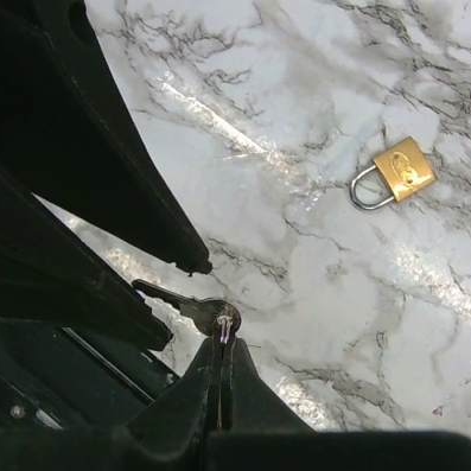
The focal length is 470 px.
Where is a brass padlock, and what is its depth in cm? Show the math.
Pixel: (403, 169)
Edge pixels: (353, 199), (424, 157)
Size in the image = √((424 - 353)² + (199 - 157)²) = 82 px
Real size ≈ 5.7 cm
Distance = focal length · real size / size in the image = 470 · 5.7 / 82 = 32.7 cm
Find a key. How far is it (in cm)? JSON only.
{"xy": [214, 317], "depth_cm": 14.4}
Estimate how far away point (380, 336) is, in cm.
35.0
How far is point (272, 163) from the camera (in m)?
0.350
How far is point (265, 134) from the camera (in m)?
0.350
